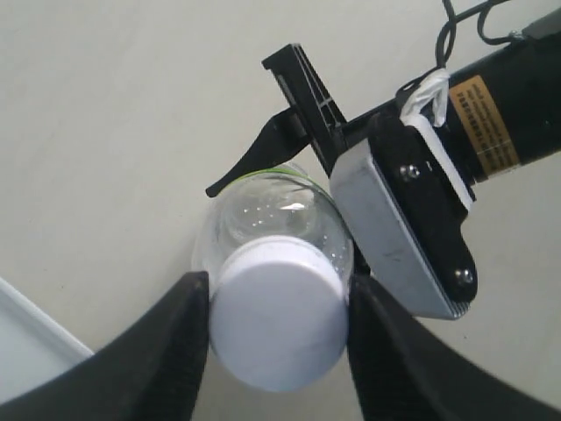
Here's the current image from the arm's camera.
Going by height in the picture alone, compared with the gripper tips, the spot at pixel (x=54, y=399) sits lower.
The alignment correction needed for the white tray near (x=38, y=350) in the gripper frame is 18.3 cm left and 15.6 cm down.
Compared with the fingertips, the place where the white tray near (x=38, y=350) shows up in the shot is lower.
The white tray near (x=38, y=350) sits 29.1 cm from the gripper's fingertips.
